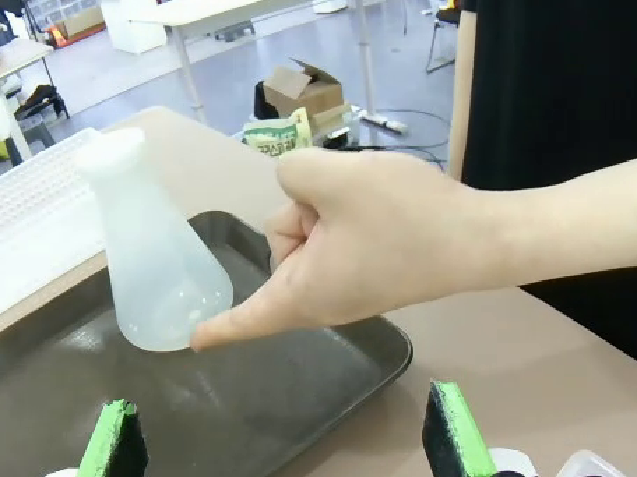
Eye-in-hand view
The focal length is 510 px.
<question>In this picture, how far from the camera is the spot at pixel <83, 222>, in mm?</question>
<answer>500 millimeters</answer>
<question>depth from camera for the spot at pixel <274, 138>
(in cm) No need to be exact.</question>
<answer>201 centimeters</answer>
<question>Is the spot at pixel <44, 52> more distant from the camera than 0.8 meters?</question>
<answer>yes</answer>
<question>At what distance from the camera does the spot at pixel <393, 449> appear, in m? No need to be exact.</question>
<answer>0.31 meters</answer>
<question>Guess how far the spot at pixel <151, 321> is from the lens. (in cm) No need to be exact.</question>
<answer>37 centimeters</answer>
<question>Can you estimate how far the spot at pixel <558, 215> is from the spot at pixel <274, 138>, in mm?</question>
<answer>1852 millimeters</answer>
